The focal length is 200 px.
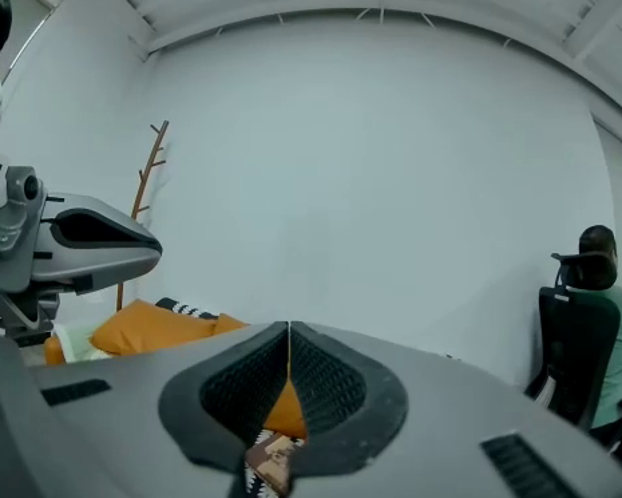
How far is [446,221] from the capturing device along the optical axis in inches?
32.95

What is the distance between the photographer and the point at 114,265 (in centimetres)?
11.1

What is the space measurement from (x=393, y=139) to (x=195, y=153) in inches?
42.62

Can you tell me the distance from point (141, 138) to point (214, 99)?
655 millimetres

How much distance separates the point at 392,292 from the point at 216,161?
43.14 inches

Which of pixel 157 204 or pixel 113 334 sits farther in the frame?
pixel 157 204

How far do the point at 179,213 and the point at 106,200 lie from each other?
81.8 centimetres

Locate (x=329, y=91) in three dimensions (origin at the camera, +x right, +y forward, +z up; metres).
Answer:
(0.122, 0.888, 0.831)

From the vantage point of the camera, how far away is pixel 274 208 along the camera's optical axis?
3.008 feet

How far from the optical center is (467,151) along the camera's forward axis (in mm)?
816

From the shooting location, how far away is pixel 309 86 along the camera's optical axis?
2.951ft

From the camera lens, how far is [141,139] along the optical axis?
1.02m

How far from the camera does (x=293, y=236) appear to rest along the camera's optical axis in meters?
0.91

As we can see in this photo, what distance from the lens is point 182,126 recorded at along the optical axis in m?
0.98

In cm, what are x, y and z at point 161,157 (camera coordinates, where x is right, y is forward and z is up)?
(-95.9, 99.9, 56.8)

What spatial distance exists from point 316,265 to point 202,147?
0.92 meters

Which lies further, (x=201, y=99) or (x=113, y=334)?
(x=201, y=99)

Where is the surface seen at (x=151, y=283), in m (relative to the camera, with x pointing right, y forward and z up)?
(-0.932, 0.995, -0.234)

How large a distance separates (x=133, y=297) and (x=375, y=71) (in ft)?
6.59

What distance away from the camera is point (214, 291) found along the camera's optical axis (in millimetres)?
951

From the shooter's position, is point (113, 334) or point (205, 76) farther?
point (205, 76)
